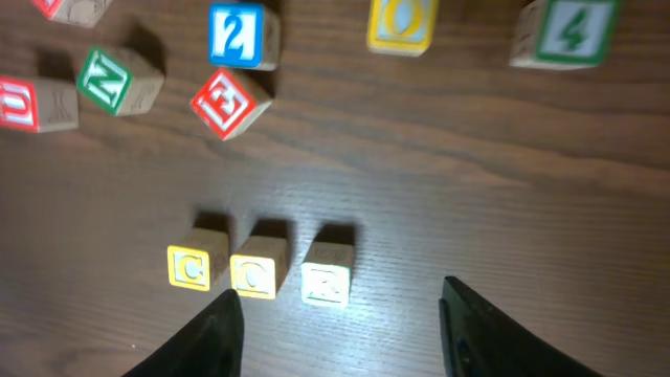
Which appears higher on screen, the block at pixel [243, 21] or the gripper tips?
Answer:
the block at pixel [243, 21]
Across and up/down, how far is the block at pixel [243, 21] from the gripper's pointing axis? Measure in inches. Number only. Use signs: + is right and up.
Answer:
(-1.8, 3.0)
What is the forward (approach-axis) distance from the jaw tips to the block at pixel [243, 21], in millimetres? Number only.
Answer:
123
